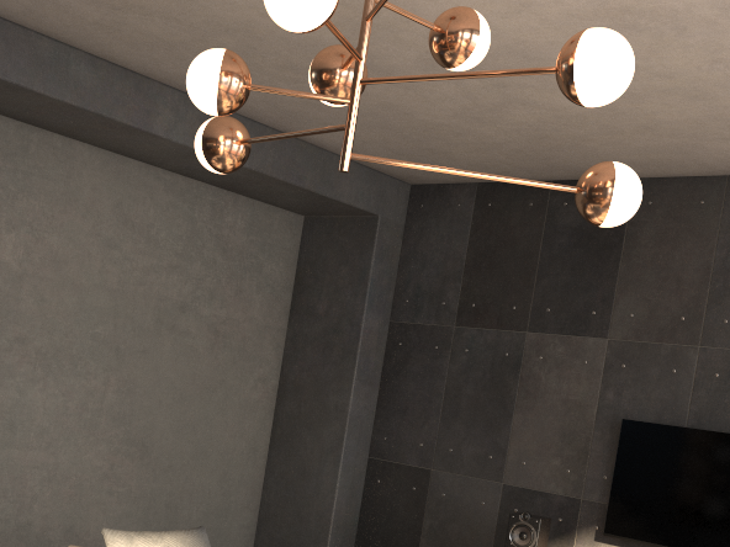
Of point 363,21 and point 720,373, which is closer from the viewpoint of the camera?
point 363,21

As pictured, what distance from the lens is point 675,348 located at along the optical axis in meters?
6.69

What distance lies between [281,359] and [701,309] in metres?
3.13

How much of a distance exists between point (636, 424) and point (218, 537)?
3.15 metres

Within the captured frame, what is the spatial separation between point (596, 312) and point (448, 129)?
154 centimetres

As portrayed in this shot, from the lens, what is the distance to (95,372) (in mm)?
6982

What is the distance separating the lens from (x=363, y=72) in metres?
3.28

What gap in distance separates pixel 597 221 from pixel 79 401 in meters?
4.49

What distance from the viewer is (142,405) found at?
7283 mm

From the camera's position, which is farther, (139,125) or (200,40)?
(139,125)

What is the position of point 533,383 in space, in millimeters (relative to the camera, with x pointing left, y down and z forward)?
(-1106, 730, 7247)

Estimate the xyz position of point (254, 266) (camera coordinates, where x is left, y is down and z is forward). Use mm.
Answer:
(813, -49, 8061)

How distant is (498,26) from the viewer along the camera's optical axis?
4.83 meters

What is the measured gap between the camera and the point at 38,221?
21.8 feet

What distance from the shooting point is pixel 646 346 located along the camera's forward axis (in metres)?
6.81

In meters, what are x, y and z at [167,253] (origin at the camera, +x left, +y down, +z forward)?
(1.35, -0.14, 7.42)

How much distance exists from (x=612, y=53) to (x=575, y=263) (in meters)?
4.54

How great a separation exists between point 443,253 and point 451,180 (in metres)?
0.51

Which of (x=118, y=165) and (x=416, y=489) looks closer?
(x=118, y=165)

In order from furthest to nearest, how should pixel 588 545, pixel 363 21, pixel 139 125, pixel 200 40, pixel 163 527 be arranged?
pixel 163 527
pixel 588 545
pixel 139 125
pixel 200 40
pixel 363 21

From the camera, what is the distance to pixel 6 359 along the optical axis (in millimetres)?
6477

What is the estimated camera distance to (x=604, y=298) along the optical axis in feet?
23.1

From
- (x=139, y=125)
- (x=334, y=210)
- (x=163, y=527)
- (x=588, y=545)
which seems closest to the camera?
(x=139, y=125)
